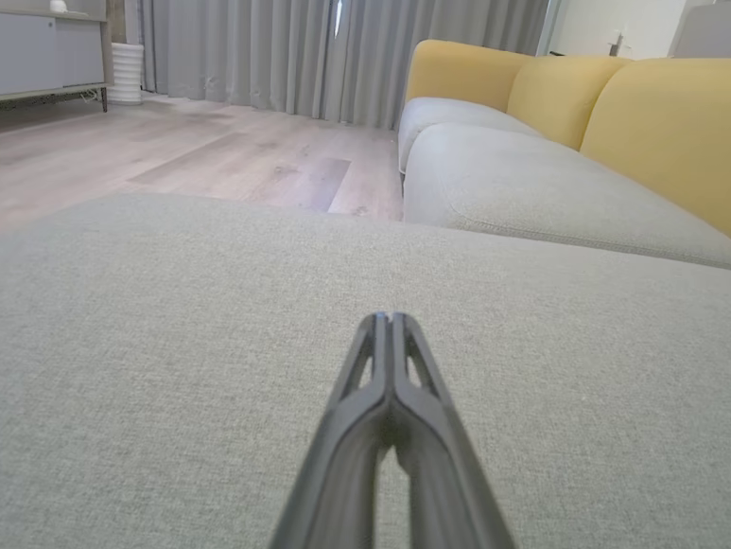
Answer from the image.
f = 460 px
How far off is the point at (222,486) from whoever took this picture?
Looks like 18.9 centimetres.

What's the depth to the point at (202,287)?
The depth is 31.4 centimetres.

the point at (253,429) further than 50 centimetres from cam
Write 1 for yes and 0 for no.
0

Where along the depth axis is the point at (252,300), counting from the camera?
I'd estimate 30.6 centimetres.

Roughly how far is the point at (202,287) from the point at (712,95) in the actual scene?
Close to 117.7 centimetres.

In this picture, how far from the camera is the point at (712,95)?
Roughly 98.3 centimetres.

